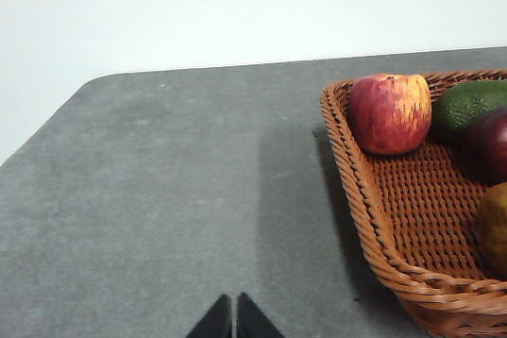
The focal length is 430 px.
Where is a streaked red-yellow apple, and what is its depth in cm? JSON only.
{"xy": [390, 104], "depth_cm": 35.6}
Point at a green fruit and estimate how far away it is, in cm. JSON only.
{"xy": [469, 99], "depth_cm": 37.0}
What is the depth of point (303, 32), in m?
0.67
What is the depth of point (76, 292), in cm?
29.5
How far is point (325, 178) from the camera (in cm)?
39.1
